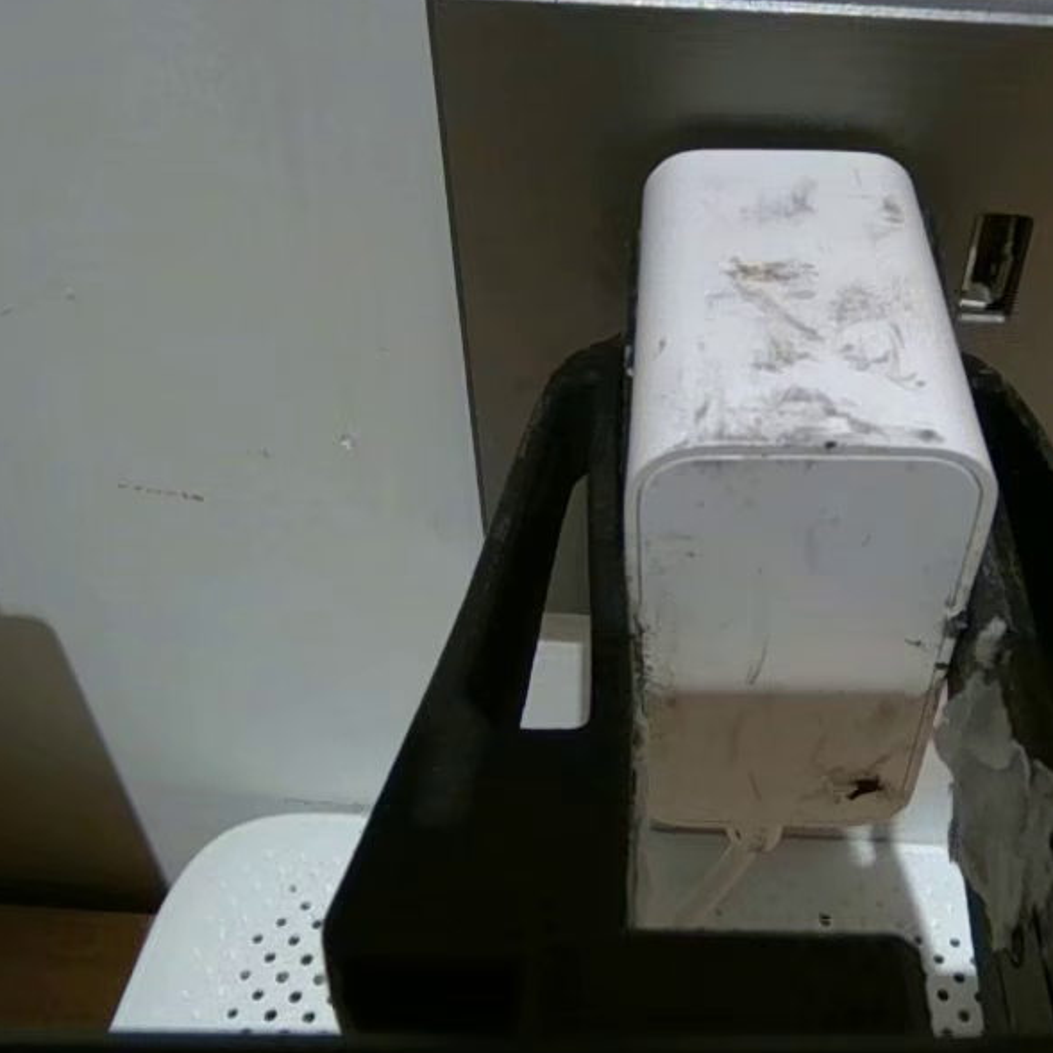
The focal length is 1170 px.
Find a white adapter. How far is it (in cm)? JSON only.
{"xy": [807, 447], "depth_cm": 9.2}
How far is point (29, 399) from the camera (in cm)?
17.1
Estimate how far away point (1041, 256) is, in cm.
13.2
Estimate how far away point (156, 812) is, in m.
0.240
